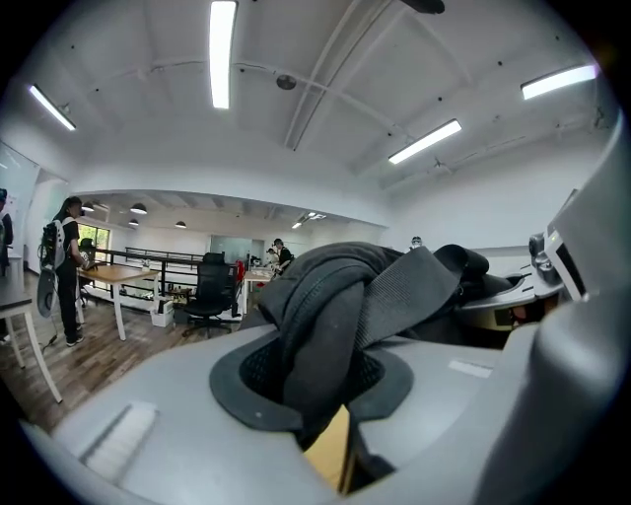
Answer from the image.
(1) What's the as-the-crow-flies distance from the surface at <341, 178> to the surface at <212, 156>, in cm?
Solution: Around 273.8 centimeters
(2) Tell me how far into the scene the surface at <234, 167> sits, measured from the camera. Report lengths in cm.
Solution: Around 233.6 centimeters
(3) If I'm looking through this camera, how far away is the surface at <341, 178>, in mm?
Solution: Around 3236 millimeters
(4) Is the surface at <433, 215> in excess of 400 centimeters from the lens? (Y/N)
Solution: N
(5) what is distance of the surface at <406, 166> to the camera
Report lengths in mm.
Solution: Around 2757 millimeters
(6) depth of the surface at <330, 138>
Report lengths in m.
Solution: Around 2.509 meters
